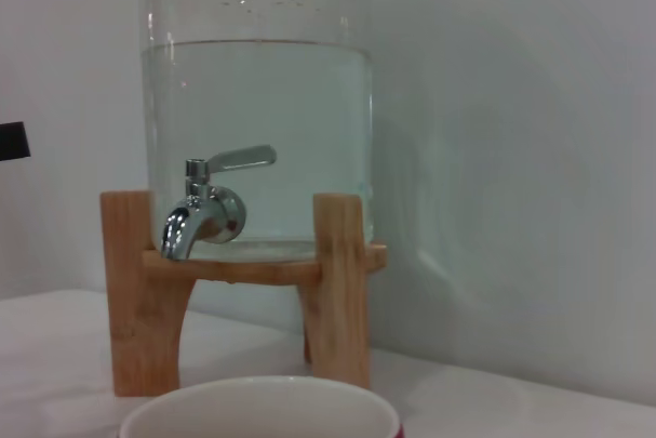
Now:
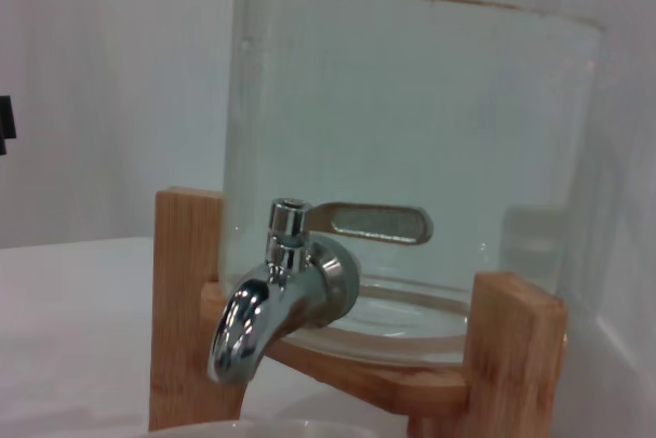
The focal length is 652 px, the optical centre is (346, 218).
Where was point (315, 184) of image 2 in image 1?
[209, 155]
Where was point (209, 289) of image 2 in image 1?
[146, 253]
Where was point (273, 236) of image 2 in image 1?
[190, 179]
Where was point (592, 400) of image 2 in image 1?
[426, 309]
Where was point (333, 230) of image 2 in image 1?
[223, 169]
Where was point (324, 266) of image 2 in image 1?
[223, 202]
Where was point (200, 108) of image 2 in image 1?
[107, 170]
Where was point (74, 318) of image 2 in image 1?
[25, 343]
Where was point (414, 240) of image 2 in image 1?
[267, 162]
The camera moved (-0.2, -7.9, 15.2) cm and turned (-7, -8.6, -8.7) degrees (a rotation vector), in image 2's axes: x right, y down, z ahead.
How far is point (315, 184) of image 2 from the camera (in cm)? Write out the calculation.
In image 1: (209, 155)
Lens distortion: small
With the camera's turn undone = (209, 155) rotated by (7, 8.6, 8.7) degrees = (324, 63)
Shift in y = 63 - 184 = -121 px
Pixels from centre = 63 - 218 = -155 px
Depth = (focal length · move down - pixels from centre · move ahead) / shift = (652 · (-7.9) - (-155) · 15.2) / (-121) = (-5150.8 - (-2356)) / (-121) = -2794.8 / (-121) = 23.1 cm
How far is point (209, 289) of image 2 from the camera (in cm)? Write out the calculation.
In image 1: (146, 253)
Lens distortion: small
With the camera's turn undone = (146, 253) rotated by (7, 8.6, 8.7) degrees = (251, 151)
Shift in y = 151 - 289 = -138 px
Pixels from centre = 151 - 218 = -67 px
Depth = (focal length · move down - pixels from centre · move ahead) / shift = (652 · (-7.9) - (-67) · 15.2) / (-138) = (-5150.8 - (-1018.4)) / (-138) = -4132.4 / (-138) = 29.9 cm
